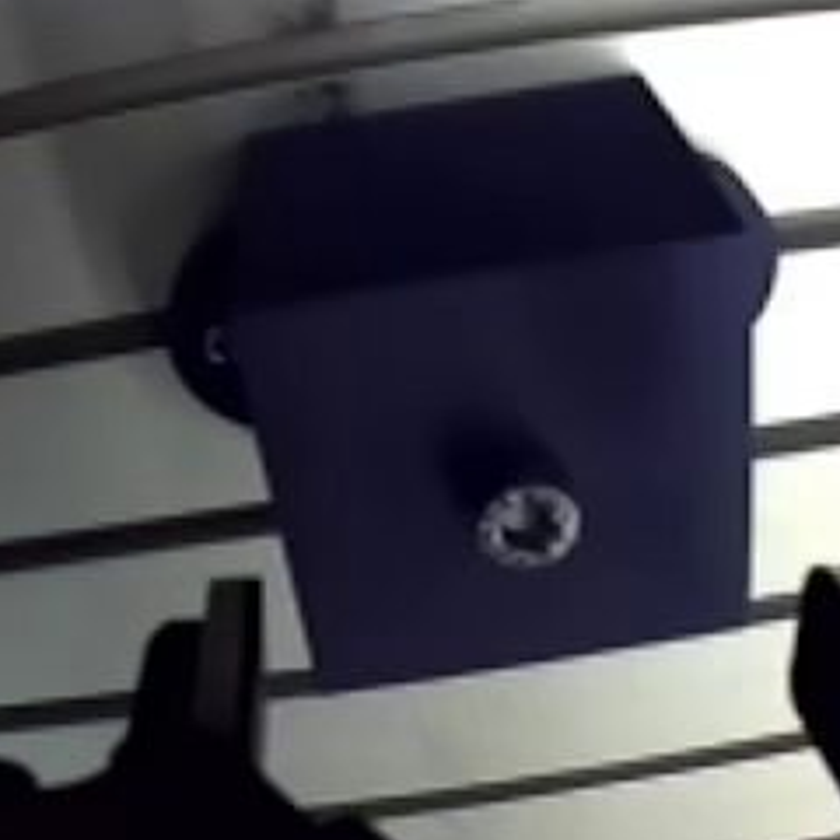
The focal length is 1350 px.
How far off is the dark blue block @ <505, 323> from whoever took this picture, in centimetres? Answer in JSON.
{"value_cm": 18.6}

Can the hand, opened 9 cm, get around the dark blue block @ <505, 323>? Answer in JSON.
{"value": true}

